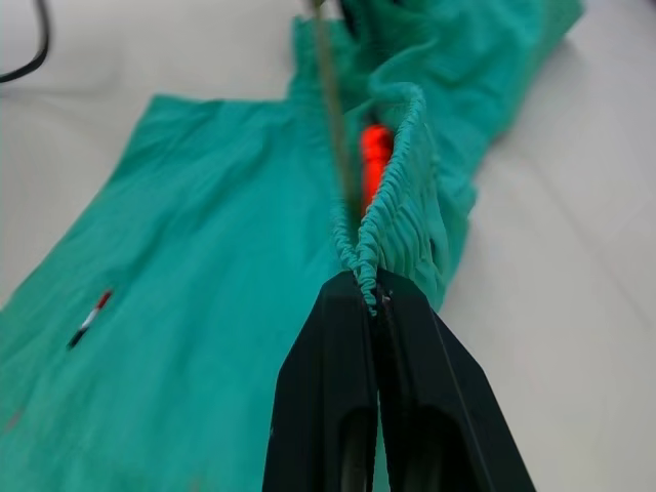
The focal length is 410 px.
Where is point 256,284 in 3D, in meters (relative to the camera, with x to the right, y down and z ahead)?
(-0.037, 0.021, 0.222)

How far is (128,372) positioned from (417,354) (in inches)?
7.05

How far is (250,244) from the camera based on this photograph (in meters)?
0.23

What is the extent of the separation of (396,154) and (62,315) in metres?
0.19

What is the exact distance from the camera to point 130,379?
7.70 inches

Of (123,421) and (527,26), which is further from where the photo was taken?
(527,26)

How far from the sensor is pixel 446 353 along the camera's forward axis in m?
0.07

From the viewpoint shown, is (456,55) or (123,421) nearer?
(123,421)

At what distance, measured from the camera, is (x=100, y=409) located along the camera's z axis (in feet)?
0.62

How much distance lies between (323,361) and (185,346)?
15.9cm

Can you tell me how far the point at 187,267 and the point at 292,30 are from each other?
189mm

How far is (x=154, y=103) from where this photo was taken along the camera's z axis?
253mm

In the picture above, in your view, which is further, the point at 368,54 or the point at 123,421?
the point at 368,54

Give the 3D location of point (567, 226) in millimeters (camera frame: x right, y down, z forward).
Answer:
(162, -13, 267)

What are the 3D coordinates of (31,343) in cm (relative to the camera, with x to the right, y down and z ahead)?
(-14.5, 4.9, 19.7)

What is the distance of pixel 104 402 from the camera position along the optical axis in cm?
19.1

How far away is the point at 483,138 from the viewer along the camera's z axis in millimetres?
272

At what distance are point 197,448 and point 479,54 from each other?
28.7 cm

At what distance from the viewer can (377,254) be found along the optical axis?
0.10m

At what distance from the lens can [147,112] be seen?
0.825ft

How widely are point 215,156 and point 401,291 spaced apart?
7.93 inches
